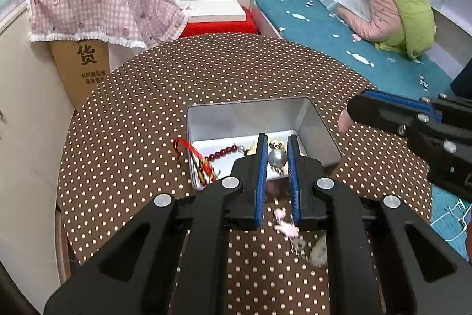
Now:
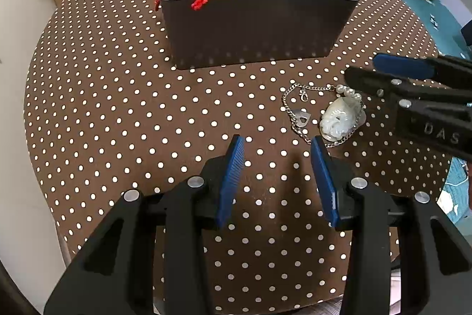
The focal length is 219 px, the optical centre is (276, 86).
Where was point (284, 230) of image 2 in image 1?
[291, 314]
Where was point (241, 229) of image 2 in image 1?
out of view
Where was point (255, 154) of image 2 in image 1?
[269, 272]
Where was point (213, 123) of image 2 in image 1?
[237, 254]
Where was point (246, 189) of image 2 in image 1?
[265, 293]
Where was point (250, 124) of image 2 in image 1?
[264, 253]
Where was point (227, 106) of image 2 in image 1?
[245, 241]
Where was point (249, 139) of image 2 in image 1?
[263, 263]
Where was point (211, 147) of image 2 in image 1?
[238, 270]
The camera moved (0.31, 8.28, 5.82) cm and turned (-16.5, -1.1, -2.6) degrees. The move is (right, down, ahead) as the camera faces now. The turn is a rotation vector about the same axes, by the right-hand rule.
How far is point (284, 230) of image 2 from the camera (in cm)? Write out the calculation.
Match in image 1: (291, 314)
Lens distortion: too large to triangulate
Estimated depth ≈ 11.6 cm
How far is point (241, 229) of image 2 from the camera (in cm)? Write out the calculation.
Match in image 1: out of view, so can't triangulate
Estimated depth ≈ 11.2 cm
